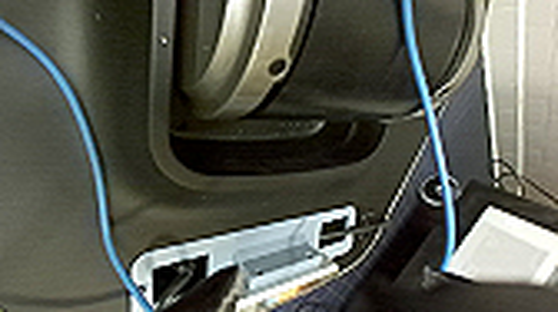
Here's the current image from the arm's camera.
- I want to know how far pixel 31,91 is from the camera. [mm]
- 143 millimetres.
- I need the depth offset of pixel 244,164 relative to pixel 237,14, please. [mm]
- 106 millimetres.
- farther from camera: pixel 363,21 than pixel 147,257? (Y/N)
- N.
- depth of pixel 68,24
[mm]
- 144 millimetres.
